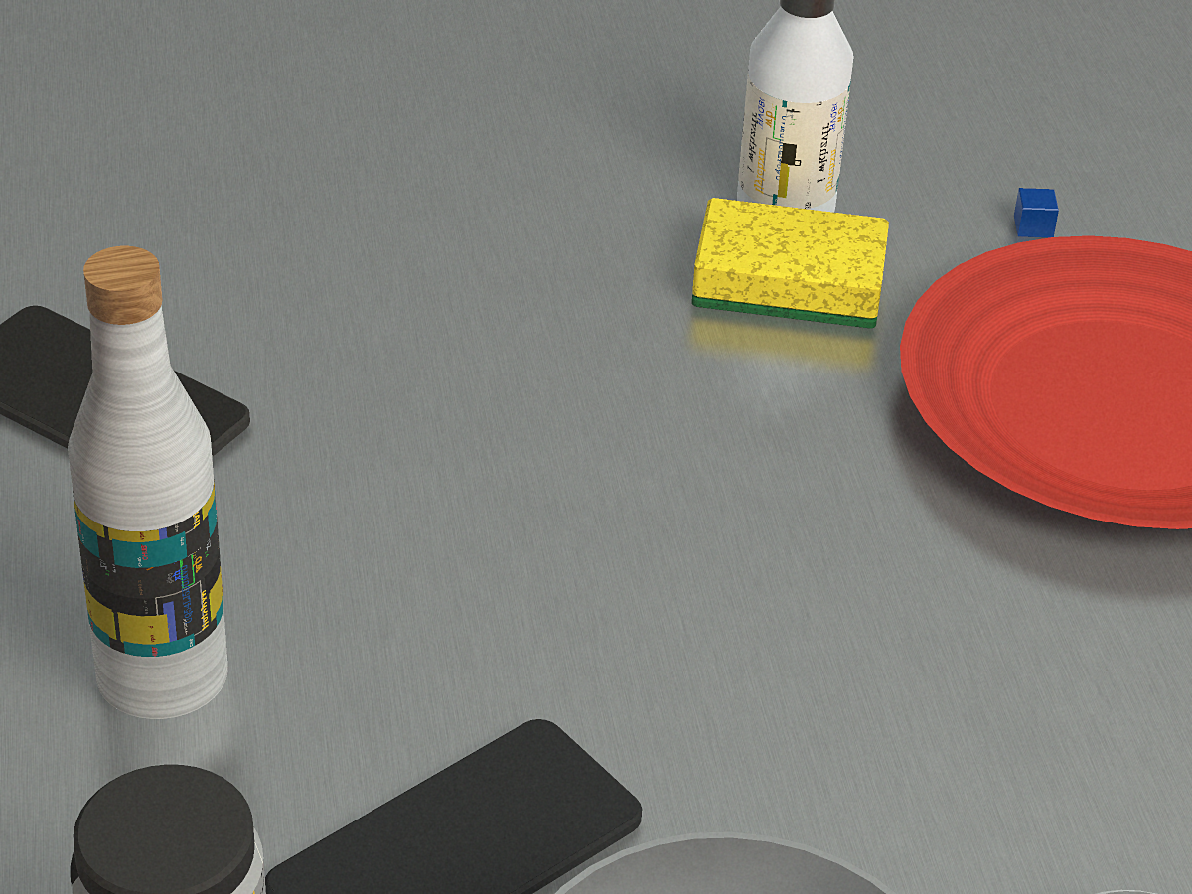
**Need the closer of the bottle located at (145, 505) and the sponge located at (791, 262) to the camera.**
The bottle, it seems.

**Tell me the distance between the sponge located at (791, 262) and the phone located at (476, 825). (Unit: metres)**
Roughly 0.42 m.

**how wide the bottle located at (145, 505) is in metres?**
Maybe 0.06 m.

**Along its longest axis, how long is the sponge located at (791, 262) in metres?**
It's 0.10 m long.

